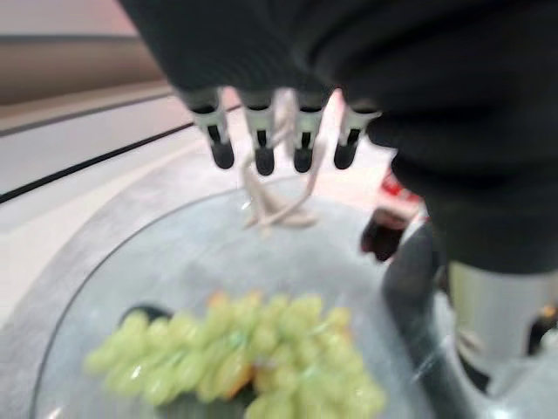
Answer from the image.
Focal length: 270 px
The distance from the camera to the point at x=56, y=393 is 0.218 meters.
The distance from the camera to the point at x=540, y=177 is 0.060 meters.
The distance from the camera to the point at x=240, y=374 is 0.230 meters.
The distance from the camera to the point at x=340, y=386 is 0.209 meters.
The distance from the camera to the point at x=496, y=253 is 0.073 meters.
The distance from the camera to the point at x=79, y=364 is 0.238 meters.
